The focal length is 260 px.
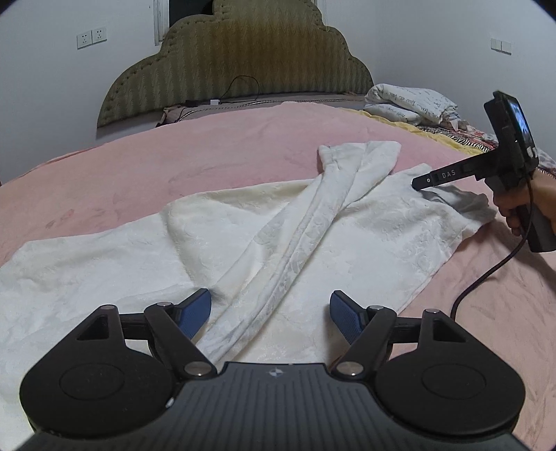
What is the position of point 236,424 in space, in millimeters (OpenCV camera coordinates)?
(-8, 40, 42)

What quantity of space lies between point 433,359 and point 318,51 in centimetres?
193.6

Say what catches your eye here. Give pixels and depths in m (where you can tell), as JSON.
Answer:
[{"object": "olive-green scalloped headboard", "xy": [240, 59], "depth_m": 1.256}, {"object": "pink bedspread", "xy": [215, 153], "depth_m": 0.387}, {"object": "white wall", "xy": [434, 42], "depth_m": 1.205}, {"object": "dark cable", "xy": [487, 274]}]

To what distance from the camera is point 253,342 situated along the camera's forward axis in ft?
0.426

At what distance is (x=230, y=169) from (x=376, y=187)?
185 millimetres

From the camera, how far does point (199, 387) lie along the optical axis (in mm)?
52

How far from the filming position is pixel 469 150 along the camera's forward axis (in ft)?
1.813

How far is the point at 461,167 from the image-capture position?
23.1cm

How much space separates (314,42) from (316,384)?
1.937 metres

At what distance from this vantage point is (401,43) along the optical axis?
142.8 centimetres

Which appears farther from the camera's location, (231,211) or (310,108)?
(310,108)

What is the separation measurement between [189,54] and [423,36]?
1654 mm

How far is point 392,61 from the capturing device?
158.3 centimetres

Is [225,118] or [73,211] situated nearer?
[73,211]

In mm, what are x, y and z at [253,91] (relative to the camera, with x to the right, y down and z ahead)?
(-132, -862, 1405)

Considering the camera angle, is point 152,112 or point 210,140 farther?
point 152,112

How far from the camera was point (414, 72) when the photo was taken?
58.25 inches

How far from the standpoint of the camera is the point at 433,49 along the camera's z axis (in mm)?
1251
